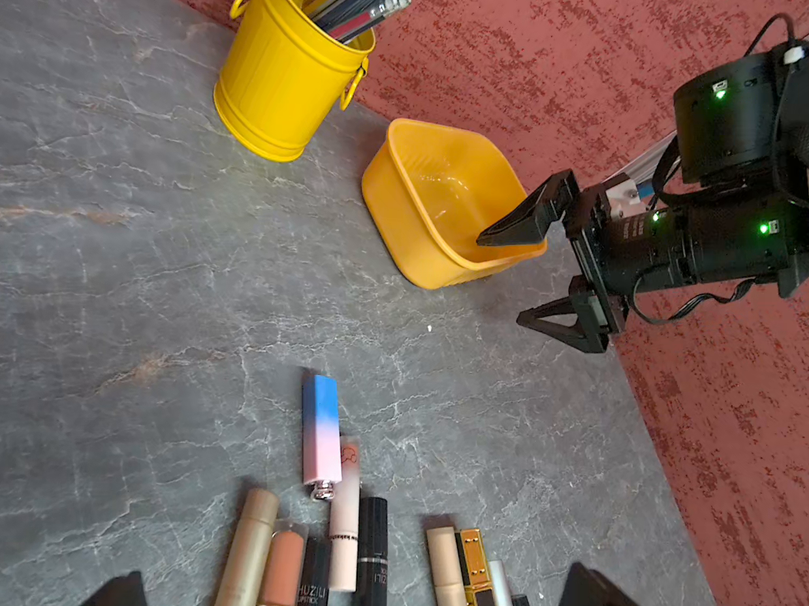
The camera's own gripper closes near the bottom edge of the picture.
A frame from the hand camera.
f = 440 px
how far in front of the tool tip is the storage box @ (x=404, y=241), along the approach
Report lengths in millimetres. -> 363 mm
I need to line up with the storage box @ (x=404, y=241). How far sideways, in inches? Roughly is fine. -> right by 2 in
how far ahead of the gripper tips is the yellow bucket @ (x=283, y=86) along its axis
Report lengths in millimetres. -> 335 mm
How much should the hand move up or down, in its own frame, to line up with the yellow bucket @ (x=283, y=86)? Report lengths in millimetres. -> up by 102 mm
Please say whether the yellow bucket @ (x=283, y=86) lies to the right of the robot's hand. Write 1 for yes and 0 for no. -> 0
